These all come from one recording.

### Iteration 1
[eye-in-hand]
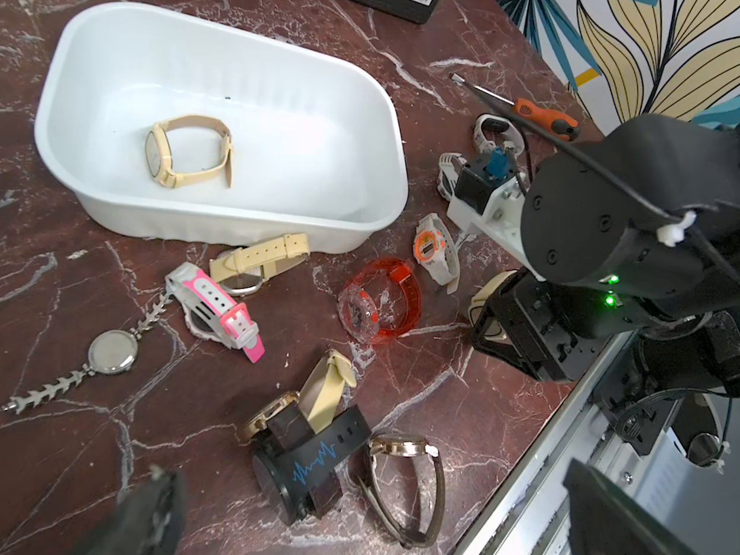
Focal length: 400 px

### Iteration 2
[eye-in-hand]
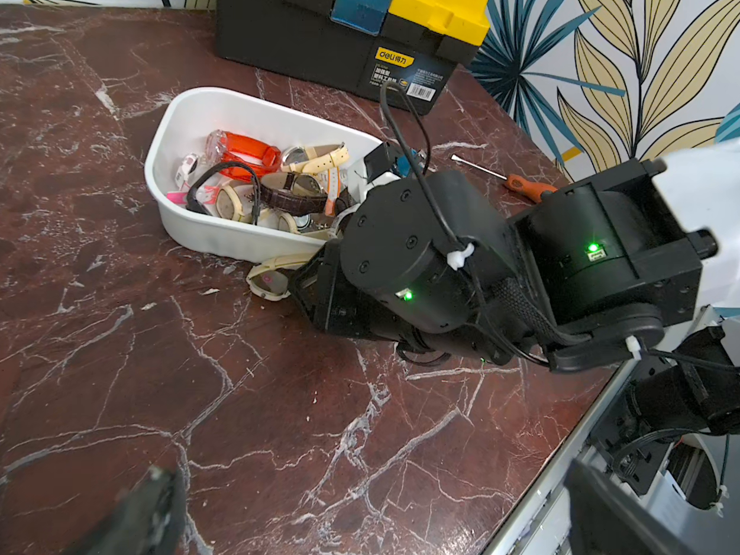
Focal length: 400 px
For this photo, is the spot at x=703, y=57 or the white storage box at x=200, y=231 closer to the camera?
The white storage box at x=200, y=231.
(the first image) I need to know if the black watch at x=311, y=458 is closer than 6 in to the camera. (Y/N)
N.
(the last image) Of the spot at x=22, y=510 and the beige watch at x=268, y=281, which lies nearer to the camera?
The spot at x=22, y=510.
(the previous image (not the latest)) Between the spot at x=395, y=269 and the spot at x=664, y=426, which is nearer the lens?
The spot at x=395, y=269.
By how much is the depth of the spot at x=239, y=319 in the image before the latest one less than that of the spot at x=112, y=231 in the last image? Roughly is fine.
4 in.
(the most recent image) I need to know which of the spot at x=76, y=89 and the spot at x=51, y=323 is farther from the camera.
The spot at x=76, y=89.
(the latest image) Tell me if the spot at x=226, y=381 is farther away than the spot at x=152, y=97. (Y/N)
N.
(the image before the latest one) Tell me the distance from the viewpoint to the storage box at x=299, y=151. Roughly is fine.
15 in.
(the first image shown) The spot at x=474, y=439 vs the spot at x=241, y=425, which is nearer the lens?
The spot at x=241, y=425.
